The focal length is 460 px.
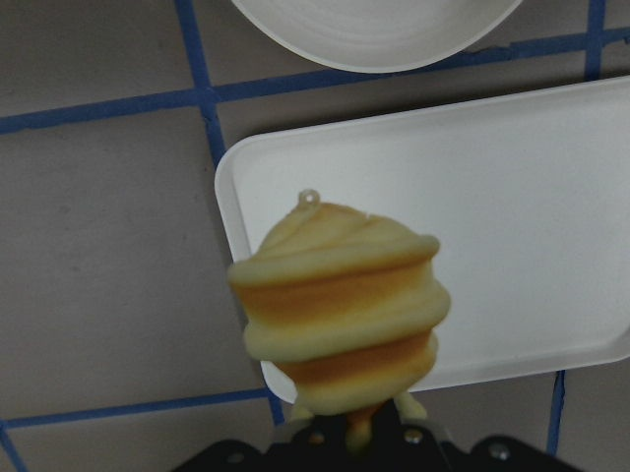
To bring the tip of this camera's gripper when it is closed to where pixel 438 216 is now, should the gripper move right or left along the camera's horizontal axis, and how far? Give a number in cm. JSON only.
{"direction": "right", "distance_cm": 7.2}

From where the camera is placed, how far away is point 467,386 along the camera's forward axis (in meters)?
0.38

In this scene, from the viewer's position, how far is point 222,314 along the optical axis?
0.35m

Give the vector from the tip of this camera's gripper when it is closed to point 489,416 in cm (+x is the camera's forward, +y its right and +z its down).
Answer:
(23.8, 13.8, 10.0)

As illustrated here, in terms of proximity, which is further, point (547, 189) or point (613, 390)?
point (613, 390)

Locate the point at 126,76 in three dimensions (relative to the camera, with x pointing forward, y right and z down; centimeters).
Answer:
(27.7, -11.5, -9.7)

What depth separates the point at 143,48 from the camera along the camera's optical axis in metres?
0.27

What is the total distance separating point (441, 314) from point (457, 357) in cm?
27.6

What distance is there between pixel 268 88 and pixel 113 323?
0.693 ft

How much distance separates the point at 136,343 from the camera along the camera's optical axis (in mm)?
357

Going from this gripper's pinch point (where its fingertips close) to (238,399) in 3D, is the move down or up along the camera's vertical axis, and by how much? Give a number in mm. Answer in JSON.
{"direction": "down", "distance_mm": 80}

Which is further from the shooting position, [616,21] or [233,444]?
[616,21]

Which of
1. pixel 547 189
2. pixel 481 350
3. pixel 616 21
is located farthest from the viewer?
pixel 481 350

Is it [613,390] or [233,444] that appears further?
[613,390]

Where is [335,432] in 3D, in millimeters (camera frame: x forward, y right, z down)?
(119, 5, 51)

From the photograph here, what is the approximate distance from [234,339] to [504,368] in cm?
21.8

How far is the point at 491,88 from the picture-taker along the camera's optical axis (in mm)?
285

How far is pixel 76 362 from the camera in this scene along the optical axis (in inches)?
14.29

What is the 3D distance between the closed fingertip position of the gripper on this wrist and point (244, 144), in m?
0.18

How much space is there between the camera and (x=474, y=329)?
1.172 feet

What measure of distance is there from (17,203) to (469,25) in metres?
0.31

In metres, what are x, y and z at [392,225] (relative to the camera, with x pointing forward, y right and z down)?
(0.122, 0.020, -0.003)

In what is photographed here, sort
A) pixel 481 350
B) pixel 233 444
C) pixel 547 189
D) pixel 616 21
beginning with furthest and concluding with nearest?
pixel 481 350 > pixel 547 189 > pixel 616 21 > pixel 233 444

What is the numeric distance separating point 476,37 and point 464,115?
0.176 ft

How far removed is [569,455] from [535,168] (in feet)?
0.94

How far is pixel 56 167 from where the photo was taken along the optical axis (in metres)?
0.30

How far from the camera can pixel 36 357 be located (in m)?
0.36
